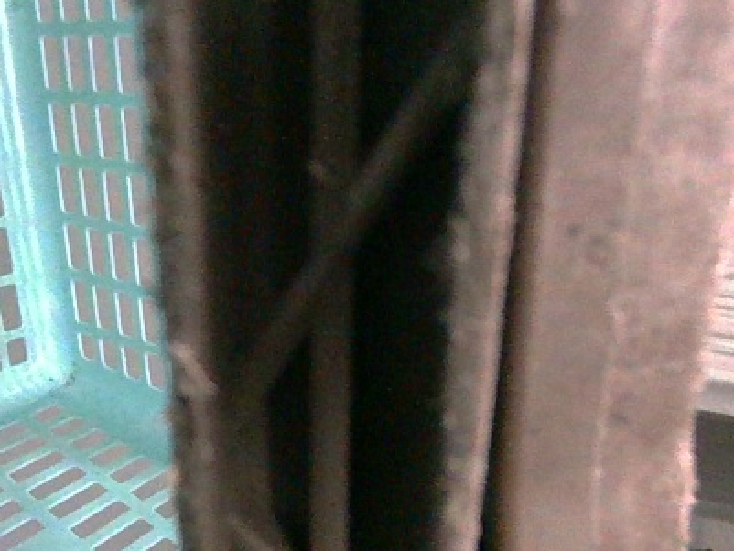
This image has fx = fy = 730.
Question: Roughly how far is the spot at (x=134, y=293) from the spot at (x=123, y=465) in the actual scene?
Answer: approx 76 mm

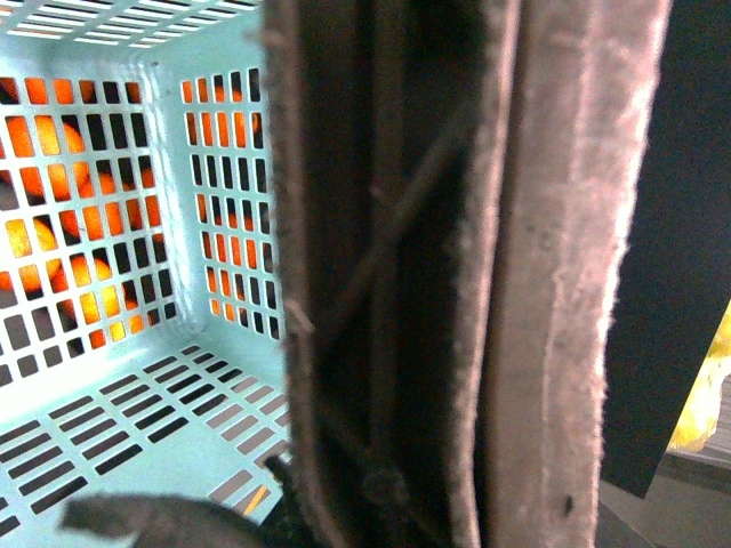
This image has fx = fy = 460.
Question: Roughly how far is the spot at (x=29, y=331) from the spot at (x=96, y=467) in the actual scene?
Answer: approx 96 mm

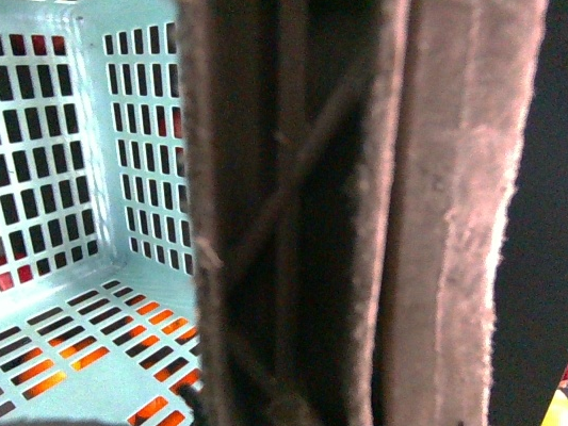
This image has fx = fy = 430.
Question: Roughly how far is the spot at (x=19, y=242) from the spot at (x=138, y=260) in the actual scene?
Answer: approx 92 mm

